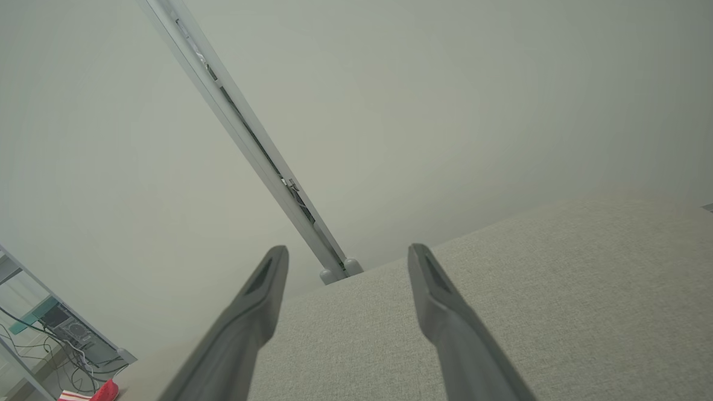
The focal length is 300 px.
**Tell me the depth offset from the surface at (14,227) to the surface at (56,314). Answer in cm. Just the number.**
46.7

**How far does the surface at (534,366) lie from the point of view of this shot? Answer in cm. Just the number.**
22.9

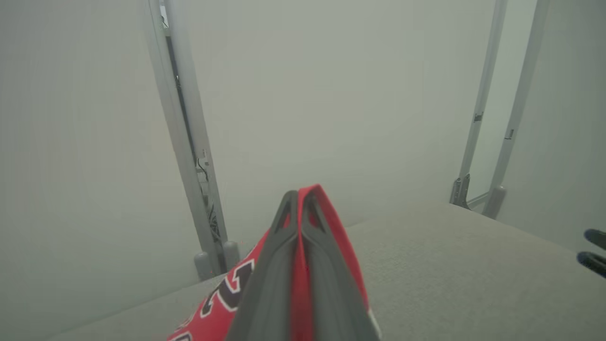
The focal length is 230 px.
**Tell me the depth offset from the surface at (201,13) to the surface at (366,134). Answer in cm. Just the number.**
28.2

**How far does the surface at (503,181) lie from the point of view of this shot? Answer in cm. Just the number.**
90.9

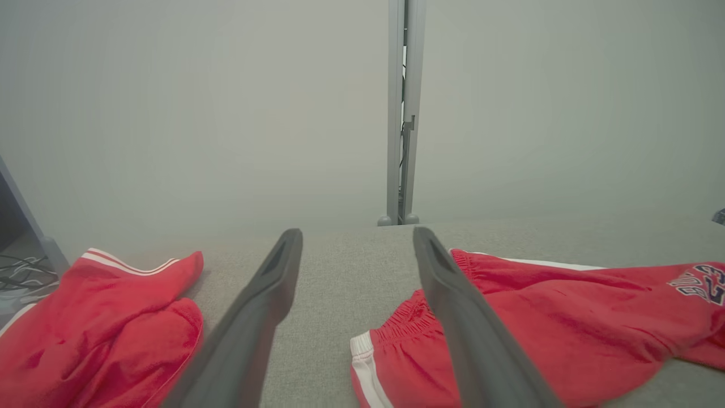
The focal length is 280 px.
**How far does the surface at (537,297) lie from the point of view of this shot? Answer in cm. Just the number.**
21.6

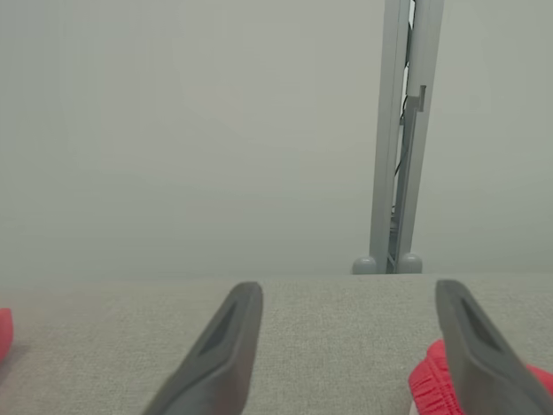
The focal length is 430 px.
**How far does the surface at (215,258) lie from the point of view of this shot? Answer in cm. Just the number.**
71.2

